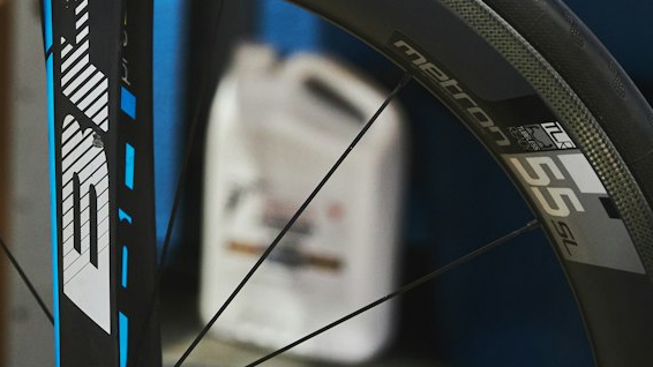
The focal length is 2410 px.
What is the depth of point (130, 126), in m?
1.221
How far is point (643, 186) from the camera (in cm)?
115.0
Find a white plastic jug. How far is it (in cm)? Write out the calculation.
Location: (272, 186)
Endpoints: (293, 54), (310, 356)
Size in the image = sqrt((310 - 293)^2 + (356 - 54)^2) = 302 px
Real size: about 28.0 cm
Distance from the camera = focal length * real size / size in the image = 2410 * 28.0 / 302 = 223.4 cm
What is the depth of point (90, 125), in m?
1.207
